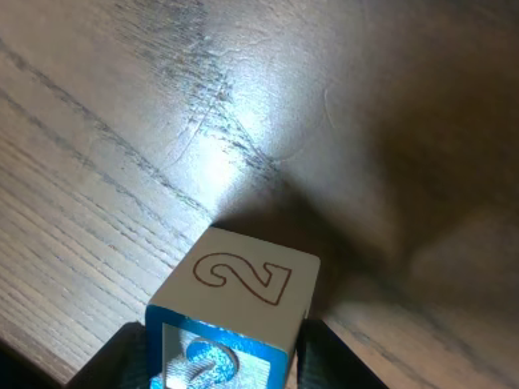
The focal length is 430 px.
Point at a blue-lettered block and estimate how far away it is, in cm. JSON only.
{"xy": [228, 305], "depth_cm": 8.6}
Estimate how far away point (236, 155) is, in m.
0.10
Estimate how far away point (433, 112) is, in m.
0.08
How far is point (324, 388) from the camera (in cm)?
7.2
